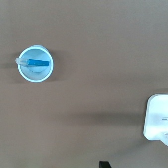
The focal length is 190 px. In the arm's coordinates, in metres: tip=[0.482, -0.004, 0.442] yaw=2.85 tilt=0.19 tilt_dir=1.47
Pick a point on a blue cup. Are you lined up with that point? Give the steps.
Blue cup: at (36, 74)
Going straight down, the gripper lands at: (46, 78)
Gap right in the image: about -0.028 m
Gap up in the image: about 0.000 m
Image right, in the arm's axes = (cos(yaw), sin(yaw)) = (cos(2.85), sin(2.85)) = (-0.958, 0.287)
Image up, in the arm's axes = (-sin(yaw), cos(yaw)) = (-0.287, -0.958)
Move = gap right * image right + gap up * image up = -0.028 * (-0.958, 0.287) + 0.000 * (-0.287, -0.958) = (0.027, -0.008) m
New position = tip + move = (0.482, -0.004) + (0.027, -0.008) = (0.509, -0.012) m
Distance to move = sqrt(0.027^2 + (-0.008)^2) = 0.028 m
Lined up (within 0.02 m)? 0.028 >= 0.02, so no
